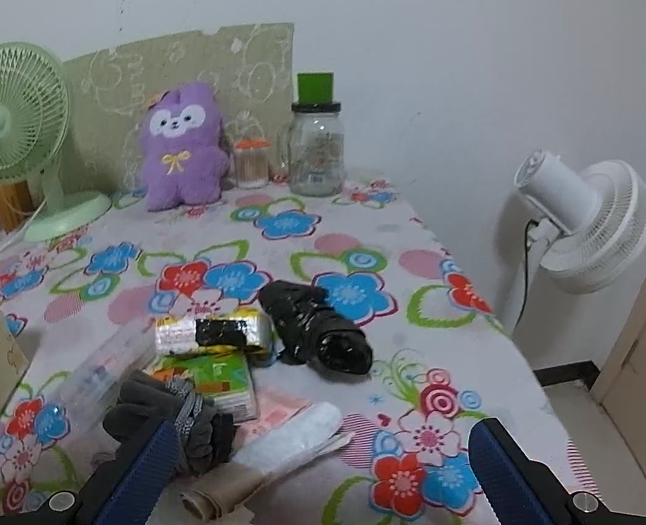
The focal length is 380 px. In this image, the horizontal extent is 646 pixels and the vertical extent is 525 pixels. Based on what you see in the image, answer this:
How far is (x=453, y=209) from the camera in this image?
0.755 meters

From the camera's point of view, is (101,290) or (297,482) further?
(101,290)

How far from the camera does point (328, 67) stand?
602 mm

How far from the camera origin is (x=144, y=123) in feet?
1.780

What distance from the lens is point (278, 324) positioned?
272 millimetres

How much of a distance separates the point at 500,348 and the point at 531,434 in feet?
0.278

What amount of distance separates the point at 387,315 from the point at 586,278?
463 millimetres

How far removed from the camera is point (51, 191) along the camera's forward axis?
50.8 centimetres

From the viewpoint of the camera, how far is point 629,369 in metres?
0.905

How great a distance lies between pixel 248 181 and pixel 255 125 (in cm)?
11.7

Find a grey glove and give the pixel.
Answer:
(179,418)

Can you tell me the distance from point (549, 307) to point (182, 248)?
0.953 m

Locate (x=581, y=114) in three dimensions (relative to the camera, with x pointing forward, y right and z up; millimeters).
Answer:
(662, 573, 358)

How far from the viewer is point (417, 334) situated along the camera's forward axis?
11.33 inches

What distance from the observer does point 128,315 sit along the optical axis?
30.9 centimetres

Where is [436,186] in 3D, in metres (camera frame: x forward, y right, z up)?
(0.728, 0.226, 0.156)

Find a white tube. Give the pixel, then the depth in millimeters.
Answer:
(289, 437), 176 millimeters

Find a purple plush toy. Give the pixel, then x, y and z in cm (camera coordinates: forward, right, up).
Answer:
[185, 148], at (52.3, -20.3, 17.5)

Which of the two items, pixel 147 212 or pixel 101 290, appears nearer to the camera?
pixel 101 290

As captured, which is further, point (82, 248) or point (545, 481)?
point (82, 248)

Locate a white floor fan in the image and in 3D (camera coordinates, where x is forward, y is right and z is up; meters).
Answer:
(590, 222), at (0.553, 0.475, 0.090)
